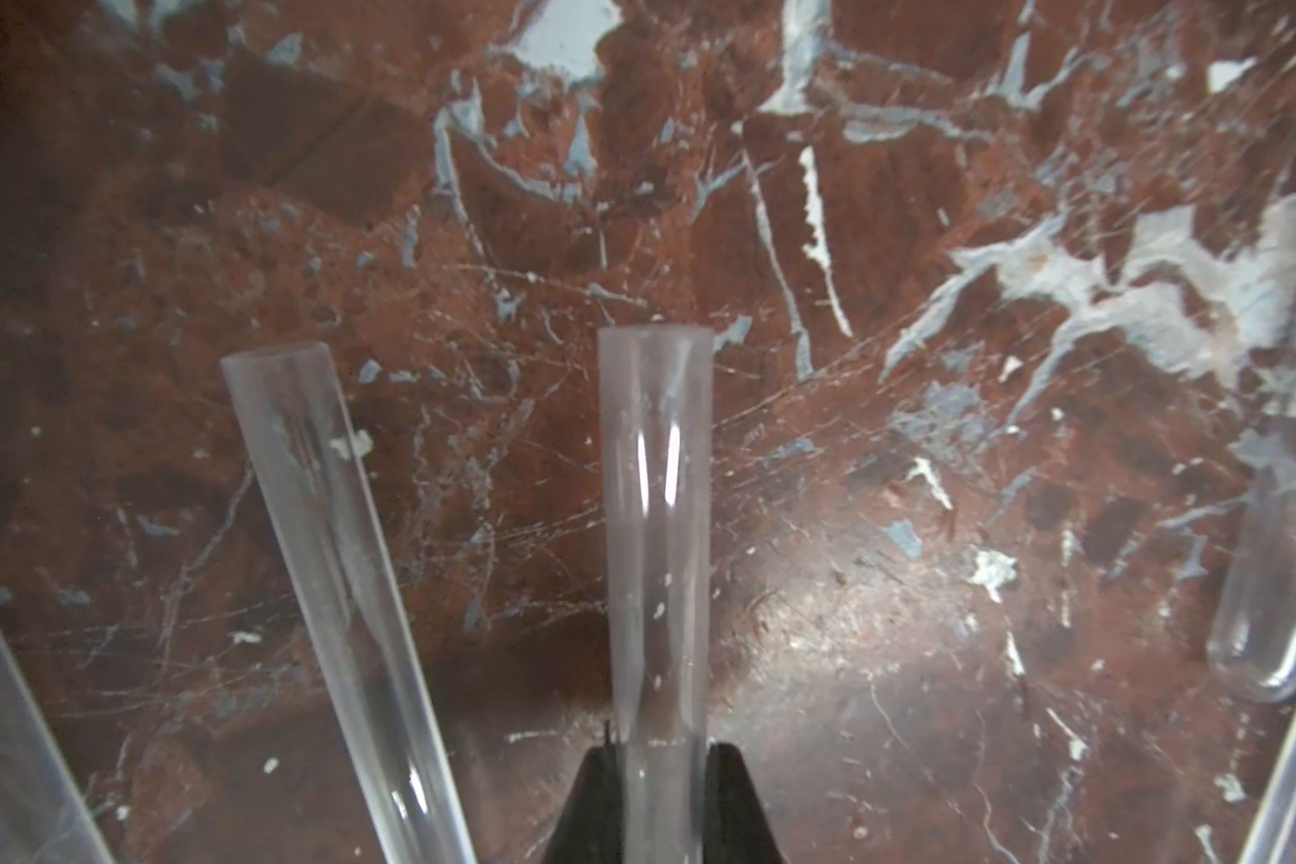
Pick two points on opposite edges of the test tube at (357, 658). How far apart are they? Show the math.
True size ~ 1.8 cm
Edge pixels: (321, 670), (412, 641)
Apparent size = sqrt((412 - 321)**2 + (670 - 641)**2) = 96 px
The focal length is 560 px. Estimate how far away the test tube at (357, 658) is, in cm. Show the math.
Depth = focal length * true size / apparent size = 560 * 1.8 / 96 = 10.5 cm
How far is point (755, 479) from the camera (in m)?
0.108
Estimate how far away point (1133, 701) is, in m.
0.122
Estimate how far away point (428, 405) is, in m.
0.102
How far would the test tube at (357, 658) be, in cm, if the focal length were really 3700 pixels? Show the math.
Depth = focal length * true size / apparent size = 3700 * 1.8 / 96 = 69.4 cm
